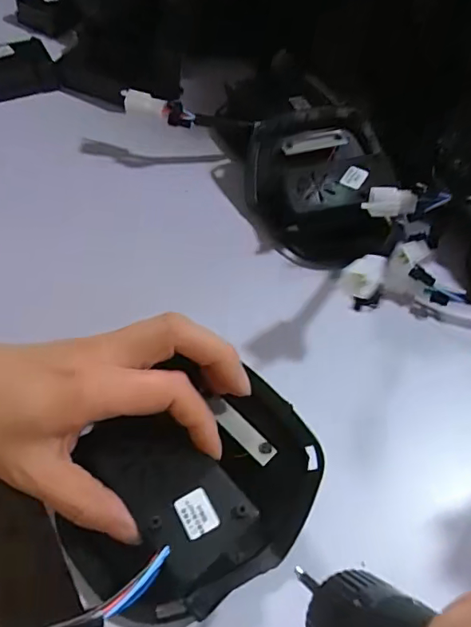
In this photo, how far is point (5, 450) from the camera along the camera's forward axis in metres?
0.231

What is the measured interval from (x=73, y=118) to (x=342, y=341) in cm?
31.7

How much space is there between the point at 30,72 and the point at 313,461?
44.9cm

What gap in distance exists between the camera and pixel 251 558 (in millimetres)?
253

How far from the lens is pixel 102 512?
9.20 inches

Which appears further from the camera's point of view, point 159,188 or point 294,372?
point 159,188

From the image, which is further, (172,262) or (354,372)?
(172,262)

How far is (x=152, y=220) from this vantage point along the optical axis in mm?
494

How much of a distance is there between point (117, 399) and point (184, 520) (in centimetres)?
6.7

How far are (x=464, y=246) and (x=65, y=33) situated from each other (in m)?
0.460

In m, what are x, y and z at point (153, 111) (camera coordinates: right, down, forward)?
(-0.065, -0.162, 0.392)

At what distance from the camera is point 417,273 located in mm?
347

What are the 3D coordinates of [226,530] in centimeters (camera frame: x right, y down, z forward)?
(-0.4, 10.4, 23.5)

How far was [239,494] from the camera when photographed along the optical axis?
244mm

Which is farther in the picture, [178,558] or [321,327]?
[321,327]

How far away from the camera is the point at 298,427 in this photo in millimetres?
260

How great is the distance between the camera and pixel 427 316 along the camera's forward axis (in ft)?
1.181

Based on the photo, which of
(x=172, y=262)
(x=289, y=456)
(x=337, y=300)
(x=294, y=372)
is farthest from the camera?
(x=172, y=262)

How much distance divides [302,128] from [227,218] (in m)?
0.114

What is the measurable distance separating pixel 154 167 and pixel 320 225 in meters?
0.163

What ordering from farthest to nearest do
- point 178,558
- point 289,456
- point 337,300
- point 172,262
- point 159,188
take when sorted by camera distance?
point 172,262, point 159,188, point 337,300, point 289,456, point 178,558

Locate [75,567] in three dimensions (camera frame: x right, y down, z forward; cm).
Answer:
(-8.2, 13.0, 25.1)

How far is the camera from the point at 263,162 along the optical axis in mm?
398
